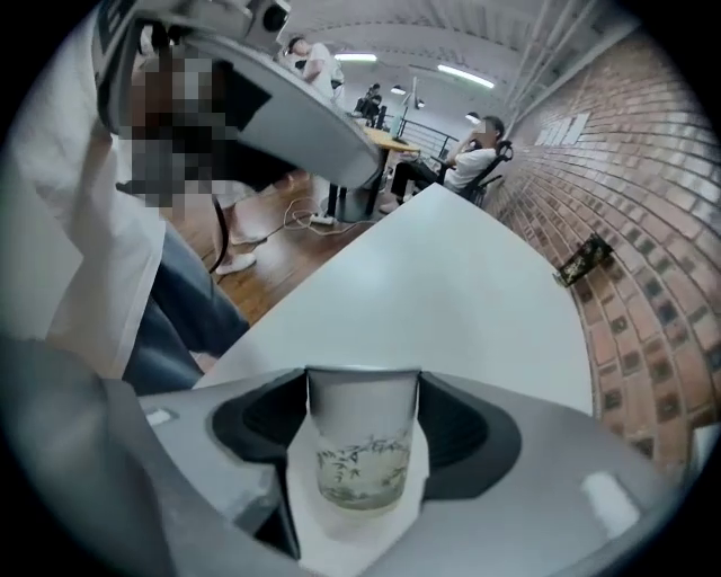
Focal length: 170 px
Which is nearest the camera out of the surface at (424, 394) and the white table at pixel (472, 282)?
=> The surface at (424, 394).
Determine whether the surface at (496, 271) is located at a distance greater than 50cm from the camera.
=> Nope.
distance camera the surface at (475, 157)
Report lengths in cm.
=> 106.5cm.
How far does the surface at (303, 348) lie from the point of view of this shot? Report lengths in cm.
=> 15.7cm.
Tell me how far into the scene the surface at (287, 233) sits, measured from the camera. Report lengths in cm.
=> 144.6cm.
